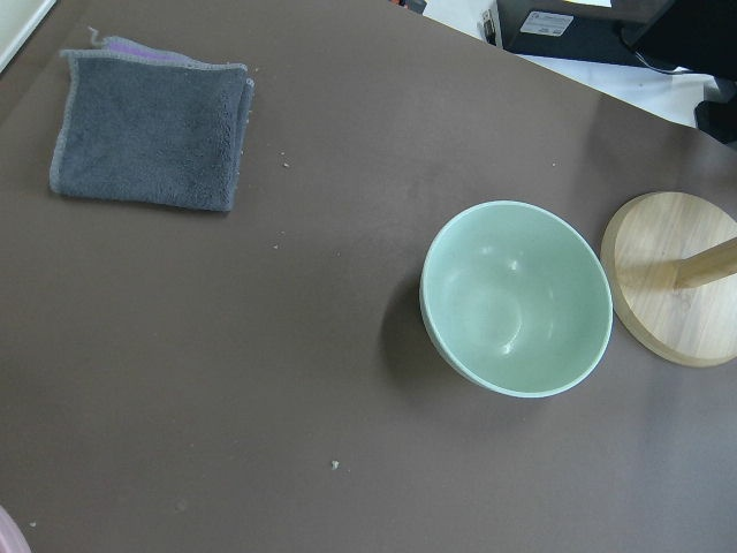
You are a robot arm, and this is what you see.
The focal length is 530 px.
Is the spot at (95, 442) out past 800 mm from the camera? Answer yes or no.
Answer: no
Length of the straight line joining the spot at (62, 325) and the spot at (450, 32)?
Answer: around 394 mm
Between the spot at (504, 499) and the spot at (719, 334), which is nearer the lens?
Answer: the spot at (504, 499)
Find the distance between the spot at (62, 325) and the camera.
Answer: around 346 mm
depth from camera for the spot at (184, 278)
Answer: around 371 mm
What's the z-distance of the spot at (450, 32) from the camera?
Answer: around 480 mm
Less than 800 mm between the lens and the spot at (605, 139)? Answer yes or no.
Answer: yes
